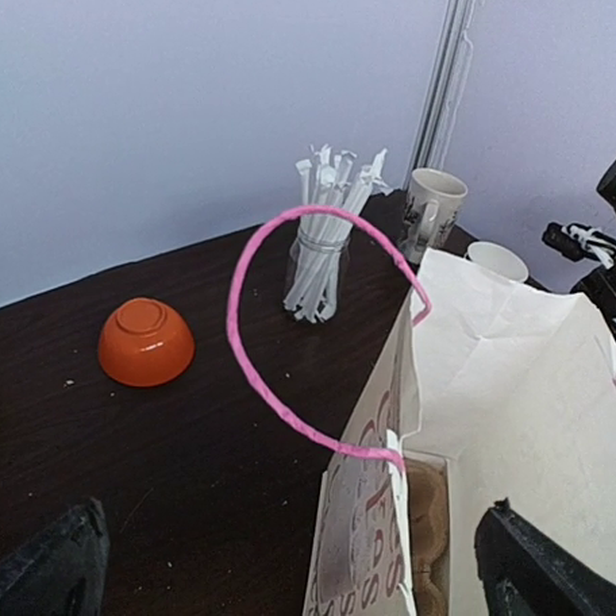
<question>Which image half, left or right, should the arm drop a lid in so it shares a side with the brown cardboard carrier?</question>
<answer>right</answer>
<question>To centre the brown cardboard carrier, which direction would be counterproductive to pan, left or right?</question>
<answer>left</answer>
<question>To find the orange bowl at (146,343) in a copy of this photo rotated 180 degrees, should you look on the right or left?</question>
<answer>right</answer>
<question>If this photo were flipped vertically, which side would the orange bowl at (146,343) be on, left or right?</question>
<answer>left</answer>
